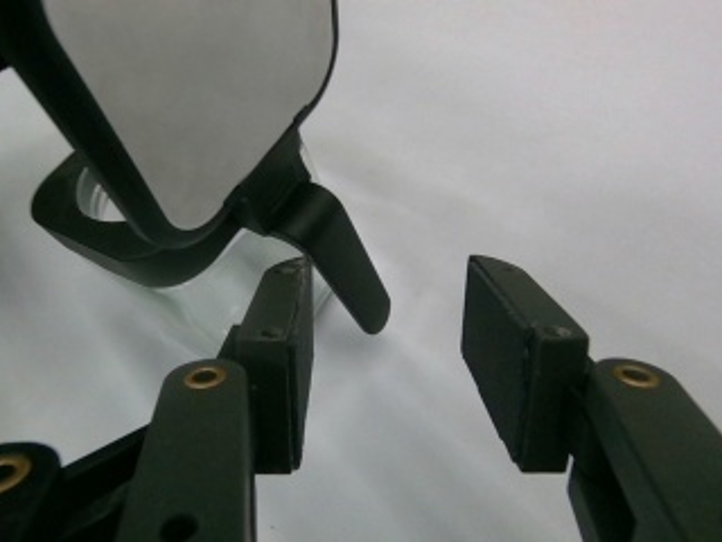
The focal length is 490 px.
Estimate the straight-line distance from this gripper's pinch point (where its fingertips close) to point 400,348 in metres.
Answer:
0.075

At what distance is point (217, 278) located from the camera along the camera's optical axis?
0.225 meters

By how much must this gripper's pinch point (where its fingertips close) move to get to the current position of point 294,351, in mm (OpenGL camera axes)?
(-17, -6, 38)

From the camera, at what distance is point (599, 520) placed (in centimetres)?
6.5

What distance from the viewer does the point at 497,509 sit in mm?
145

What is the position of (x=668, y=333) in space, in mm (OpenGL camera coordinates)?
(102, -20, -163)

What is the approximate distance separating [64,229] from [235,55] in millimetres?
84

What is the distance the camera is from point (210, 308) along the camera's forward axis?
0.216 m

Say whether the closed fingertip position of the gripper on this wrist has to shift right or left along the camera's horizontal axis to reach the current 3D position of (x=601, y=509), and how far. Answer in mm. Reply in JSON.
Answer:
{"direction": "right", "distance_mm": 26}

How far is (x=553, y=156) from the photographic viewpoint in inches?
8.65

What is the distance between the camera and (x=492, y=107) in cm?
24.9

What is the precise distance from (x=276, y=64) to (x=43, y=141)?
1.035 feet

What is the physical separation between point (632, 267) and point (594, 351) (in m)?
0.038

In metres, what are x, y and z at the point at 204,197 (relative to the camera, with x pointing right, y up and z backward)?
(-0.033, 0.015, -0.102)

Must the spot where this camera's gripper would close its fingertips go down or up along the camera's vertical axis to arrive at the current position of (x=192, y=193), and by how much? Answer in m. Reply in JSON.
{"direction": "up", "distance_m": 0.022}

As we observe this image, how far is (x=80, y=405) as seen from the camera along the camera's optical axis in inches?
7.96

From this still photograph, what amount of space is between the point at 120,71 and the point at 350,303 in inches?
3.73

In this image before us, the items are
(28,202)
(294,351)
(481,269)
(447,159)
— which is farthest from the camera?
(28,202)

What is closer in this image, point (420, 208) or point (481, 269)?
point (481, 269)

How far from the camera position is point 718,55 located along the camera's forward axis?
0.763 feet

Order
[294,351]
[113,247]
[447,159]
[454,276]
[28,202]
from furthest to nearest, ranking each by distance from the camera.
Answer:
[28,202] → [447,159] → [454,276] → [113,247] → [294,351]

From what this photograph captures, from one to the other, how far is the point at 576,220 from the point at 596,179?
2.4 cm

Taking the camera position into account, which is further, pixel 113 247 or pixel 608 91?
pixel 608 91

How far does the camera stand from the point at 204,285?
0.225m

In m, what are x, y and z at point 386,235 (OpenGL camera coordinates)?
(0.011, 0.015, -0.216)

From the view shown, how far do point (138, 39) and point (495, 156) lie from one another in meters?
0.184

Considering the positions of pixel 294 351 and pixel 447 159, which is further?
pixel 447 159
